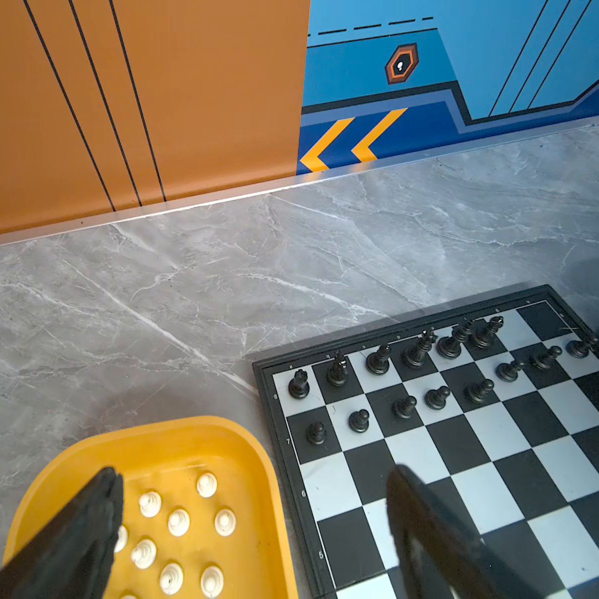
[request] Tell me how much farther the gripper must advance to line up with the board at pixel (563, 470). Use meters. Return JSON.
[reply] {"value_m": 0.105}
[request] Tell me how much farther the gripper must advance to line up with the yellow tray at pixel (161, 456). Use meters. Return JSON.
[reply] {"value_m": 0.120}
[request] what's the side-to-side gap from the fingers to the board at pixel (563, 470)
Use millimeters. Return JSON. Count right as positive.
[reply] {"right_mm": 234}
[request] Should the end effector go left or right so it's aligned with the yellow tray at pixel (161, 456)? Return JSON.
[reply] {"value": "left"}
